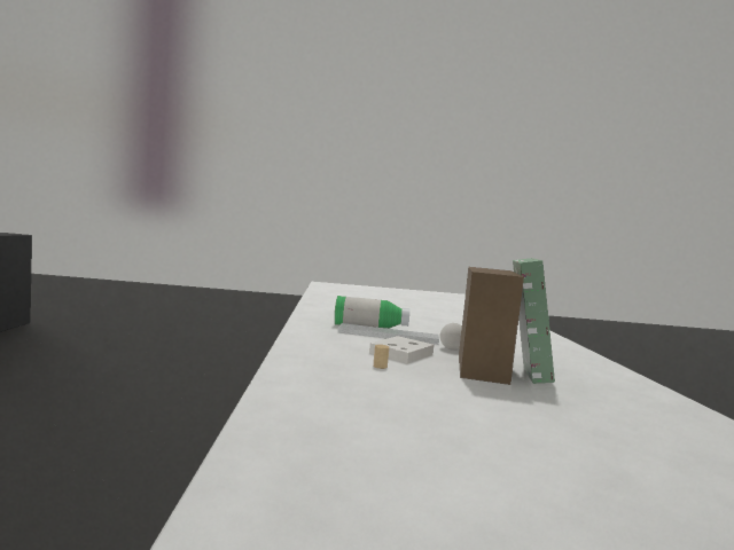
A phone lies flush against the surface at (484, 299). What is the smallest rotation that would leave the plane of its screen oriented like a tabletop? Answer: Around 90 deg
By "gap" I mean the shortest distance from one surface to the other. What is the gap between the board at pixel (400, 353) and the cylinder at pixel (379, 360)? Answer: Around 3.0 cm
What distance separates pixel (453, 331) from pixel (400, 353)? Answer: Around 10.9 cm
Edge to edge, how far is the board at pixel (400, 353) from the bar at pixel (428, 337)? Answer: Around 3.7 cm
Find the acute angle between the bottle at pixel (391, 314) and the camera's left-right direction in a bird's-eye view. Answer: Around 4 deg
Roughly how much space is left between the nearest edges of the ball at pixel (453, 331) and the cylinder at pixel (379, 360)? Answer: Around 13.3 cm
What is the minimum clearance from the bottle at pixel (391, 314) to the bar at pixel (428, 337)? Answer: Around 0.8 cm
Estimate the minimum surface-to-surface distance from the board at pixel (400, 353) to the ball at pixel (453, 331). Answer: Around 3.2 cm
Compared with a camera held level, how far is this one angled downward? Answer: Around 5 deg
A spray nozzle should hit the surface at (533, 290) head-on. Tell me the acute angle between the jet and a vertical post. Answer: Around 90 deg
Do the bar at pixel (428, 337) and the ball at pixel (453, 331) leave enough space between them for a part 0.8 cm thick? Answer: Yes
